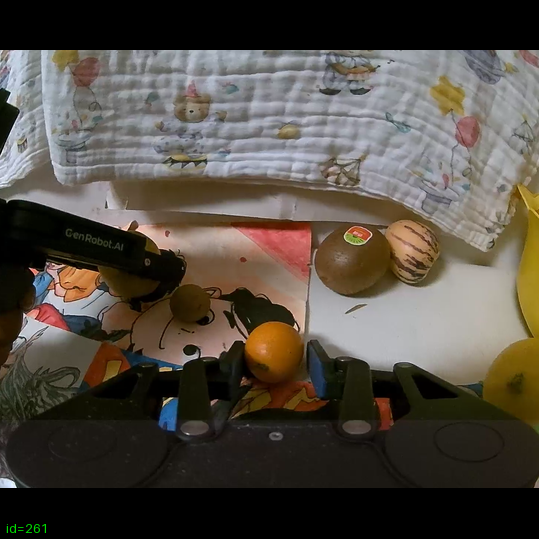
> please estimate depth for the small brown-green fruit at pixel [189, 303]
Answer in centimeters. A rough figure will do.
19
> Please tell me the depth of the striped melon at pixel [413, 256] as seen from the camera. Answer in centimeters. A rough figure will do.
20
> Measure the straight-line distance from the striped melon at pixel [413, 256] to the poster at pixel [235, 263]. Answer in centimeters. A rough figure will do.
15
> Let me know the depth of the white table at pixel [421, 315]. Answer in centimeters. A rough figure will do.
19
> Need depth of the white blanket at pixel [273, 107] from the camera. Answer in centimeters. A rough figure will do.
18
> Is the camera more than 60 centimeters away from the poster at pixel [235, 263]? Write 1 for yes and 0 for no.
0
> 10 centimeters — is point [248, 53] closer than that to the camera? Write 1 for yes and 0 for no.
0
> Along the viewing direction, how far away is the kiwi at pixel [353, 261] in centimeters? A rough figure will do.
19
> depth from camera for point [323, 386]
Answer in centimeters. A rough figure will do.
9
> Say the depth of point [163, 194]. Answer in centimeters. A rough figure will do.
24
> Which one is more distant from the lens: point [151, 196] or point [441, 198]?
point [151, 196]
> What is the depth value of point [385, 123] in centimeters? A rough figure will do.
17
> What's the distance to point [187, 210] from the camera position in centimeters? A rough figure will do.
25
